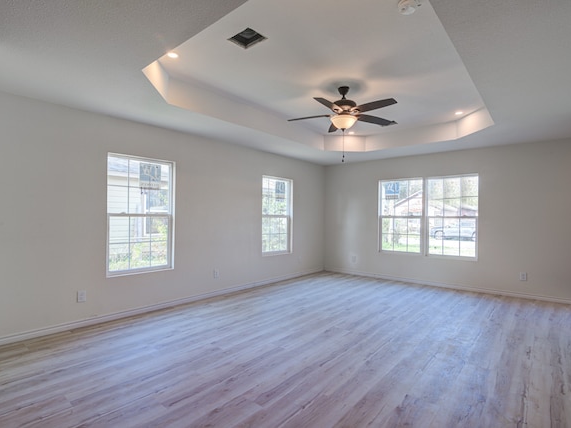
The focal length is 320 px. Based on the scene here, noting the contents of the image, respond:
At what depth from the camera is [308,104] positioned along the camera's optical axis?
422cm

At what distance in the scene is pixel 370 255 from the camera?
6.75m

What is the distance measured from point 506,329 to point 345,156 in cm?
386

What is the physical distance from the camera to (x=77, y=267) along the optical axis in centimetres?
363

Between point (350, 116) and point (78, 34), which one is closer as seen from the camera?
point (78, 34)

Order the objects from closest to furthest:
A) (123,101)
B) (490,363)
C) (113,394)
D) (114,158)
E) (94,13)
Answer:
(94,13), (113,394), (490,363), (123,101), (114,158)

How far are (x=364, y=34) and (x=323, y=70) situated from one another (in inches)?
26.9

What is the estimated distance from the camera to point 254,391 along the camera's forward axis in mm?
2356

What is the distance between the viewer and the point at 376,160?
21.8ft

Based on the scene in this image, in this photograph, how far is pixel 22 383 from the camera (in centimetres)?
243

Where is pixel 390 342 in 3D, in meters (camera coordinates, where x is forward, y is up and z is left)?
(3.29, -1.30, -1.07)

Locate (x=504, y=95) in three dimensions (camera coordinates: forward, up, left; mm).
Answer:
(3179, 1162, -2149)

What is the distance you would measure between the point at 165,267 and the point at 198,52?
9.37ft

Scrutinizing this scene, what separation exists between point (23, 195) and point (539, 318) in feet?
19.9

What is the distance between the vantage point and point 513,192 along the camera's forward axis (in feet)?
17.1

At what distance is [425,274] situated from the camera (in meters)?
6.07

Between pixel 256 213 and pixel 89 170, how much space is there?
2749 mm

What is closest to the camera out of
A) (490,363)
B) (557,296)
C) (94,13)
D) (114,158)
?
(94,13)

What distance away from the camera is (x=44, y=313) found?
3.38 m

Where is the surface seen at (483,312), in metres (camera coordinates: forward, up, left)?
(4.32, -1.31, -2.64)

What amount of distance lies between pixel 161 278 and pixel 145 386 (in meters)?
2.13

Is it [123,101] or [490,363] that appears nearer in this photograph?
[490,363]

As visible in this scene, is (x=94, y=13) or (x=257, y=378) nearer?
(x=94, y=13)
